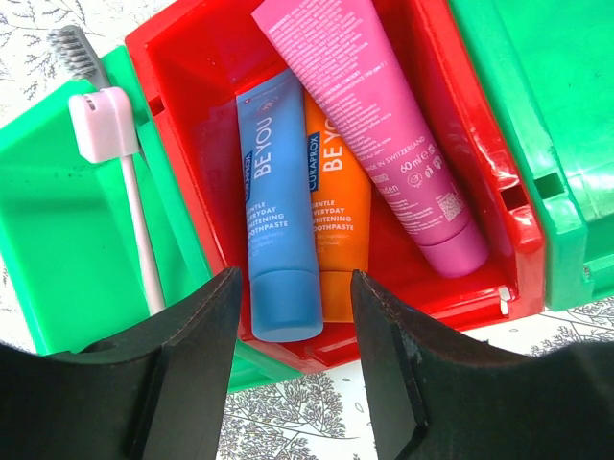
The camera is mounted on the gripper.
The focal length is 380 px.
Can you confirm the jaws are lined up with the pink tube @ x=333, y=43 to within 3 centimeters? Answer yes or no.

no

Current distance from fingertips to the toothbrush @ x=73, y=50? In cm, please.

13.0

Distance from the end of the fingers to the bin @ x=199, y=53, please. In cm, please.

11.4

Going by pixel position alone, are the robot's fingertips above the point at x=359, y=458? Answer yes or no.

yes

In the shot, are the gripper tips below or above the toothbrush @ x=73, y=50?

below

